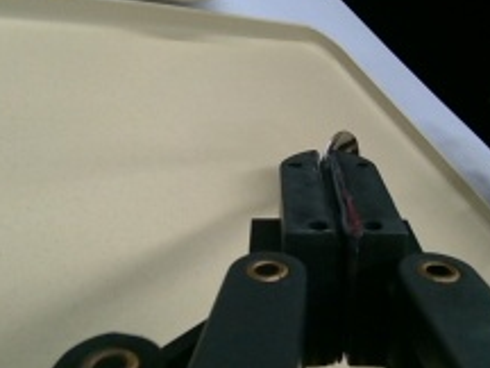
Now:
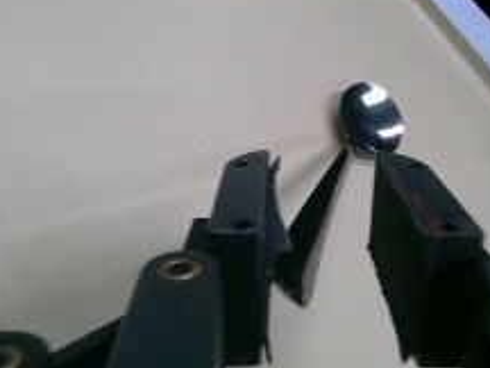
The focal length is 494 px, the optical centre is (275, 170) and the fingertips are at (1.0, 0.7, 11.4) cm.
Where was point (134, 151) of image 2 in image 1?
[48, 227]
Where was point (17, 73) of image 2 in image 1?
out of view
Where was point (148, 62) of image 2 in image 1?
[65, 139]
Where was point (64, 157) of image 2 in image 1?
out of view
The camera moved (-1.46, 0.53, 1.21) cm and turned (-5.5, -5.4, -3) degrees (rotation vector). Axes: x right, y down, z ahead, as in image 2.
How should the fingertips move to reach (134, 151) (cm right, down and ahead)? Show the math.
Match in image 1: (48, 227)
Lens distortion: small
Without the rotation = (48, 227) rotated by (5.5, 5.4, 3) degrees = (102, 168)
Disparity in x = 102 - 134 = -32 px
Pixels from centre = 102 - 275 = -173 px
Depth = (focal length · move right - pixels from centre · move ahead) / disparity = (494 · (-1.46) - (-173) · 1.21) / (-32) = (-721.24 - (-209.33)) / (-32) = -511.91 / (-32) = 16.0 cm
Right of the camera = (x - centre x) · depth / focal length = (134 - 275) · 16.0 / 494 = -4.6 cm
Down from the camera = (y - centre y) · depth / focal length = (151 - 170) · 16.0 / 494 = -0.6 cm
From the fingertips = (right, down, depth) - fingertips = (-4.6, -0.6, 16.0) - (1.0, 0.7, 11.4) = (-5.6, -1.3, 4.6) cm
Is that point where the fingertips would close? no
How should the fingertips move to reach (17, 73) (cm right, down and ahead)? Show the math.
Match in image 1: out of view, so can't triangulate
Estimated depth ≈ 14.3 cm
Right of the camera = (x - centre x) · depth / focal length = (17 - 275) · 14.3 / 494 = -7.5 cm
Down from the camera = (y - centre y) · depth / focal length = (73 - 170) · 14.3 / 494 = -2.8 cm
From the fingertips = (right, down, depth) - fingertips = (-7.5, -2.8, 14.3) - (1.0, 0.7, 11.4) = (-8.5, -3.5, 2.9) cm
Is that point where the fingertips would close? no
